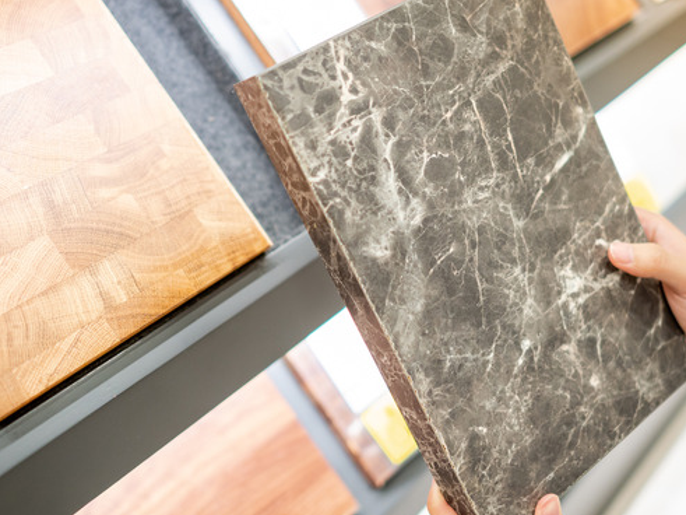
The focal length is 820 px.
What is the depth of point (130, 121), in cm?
42.3
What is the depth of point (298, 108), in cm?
38.3
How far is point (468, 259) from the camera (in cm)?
42.9
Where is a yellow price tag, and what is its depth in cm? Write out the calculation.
Position in the image: (389, 430)
Opposite edges: (373, 402), (405, 459)
Size in the image = √((405 − 373)² + (459 − 402)²) = 65 px
Real size ≈ 4.9 cm
Distance from the camera = focal length × real size ÷ size in the image = 820 × 4.9 ÷ 65 = 61.8 cm
